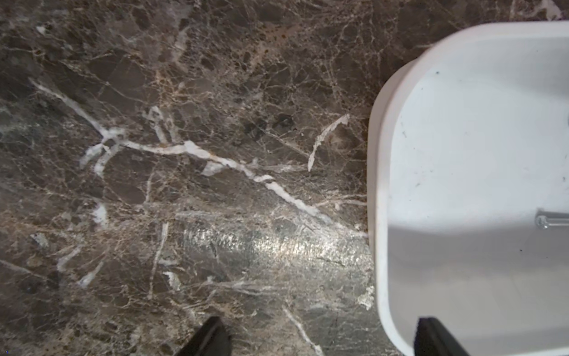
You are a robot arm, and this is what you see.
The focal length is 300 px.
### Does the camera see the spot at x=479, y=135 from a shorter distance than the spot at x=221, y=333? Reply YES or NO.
NO.

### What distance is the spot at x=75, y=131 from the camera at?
About 18.8 centimeters.

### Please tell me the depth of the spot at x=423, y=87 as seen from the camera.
About 17.1 centimeters.

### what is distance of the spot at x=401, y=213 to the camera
About 19.4 centimeters.

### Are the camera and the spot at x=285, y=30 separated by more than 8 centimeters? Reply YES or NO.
YES.

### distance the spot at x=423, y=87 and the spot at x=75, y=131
About 20.1 centimeters.

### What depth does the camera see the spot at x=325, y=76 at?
About 17.4 centimeters.

